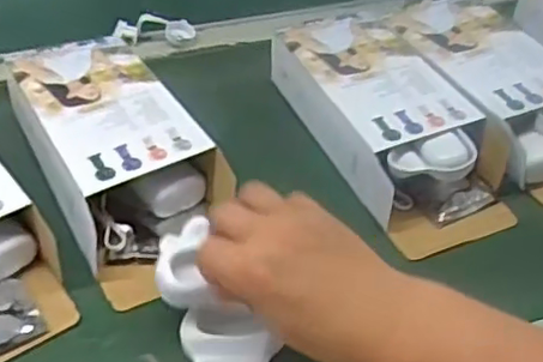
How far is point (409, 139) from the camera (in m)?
0.522
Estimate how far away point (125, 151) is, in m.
0.502
